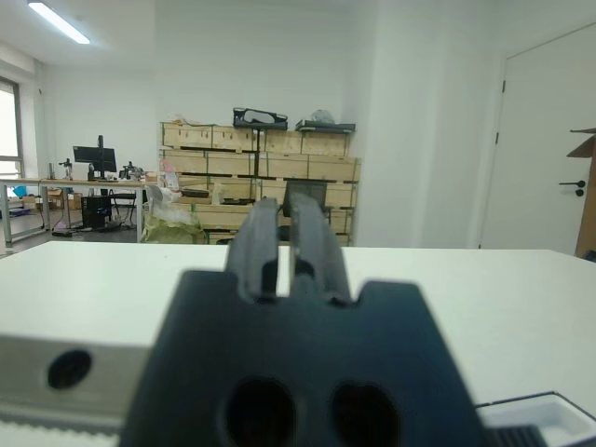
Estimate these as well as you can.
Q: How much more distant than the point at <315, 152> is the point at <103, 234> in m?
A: Depth difference is 0.89 m.
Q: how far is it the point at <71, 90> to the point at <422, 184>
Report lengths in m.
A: Around 5.19 m.
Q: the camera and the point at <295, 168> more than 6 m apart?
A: no
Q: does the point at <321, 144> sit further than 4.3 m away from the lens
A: no
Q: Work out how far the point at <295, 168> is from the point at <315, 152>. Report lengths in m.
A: Roughly 0.28 m in a straight line.
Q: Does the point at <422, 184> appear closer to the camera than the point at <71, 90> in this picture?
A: yes
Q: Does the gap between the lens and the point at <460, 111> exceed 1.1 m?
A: yes
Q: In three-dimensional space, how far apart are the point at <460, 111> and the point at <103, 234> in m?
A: Approximately 4.34 m.
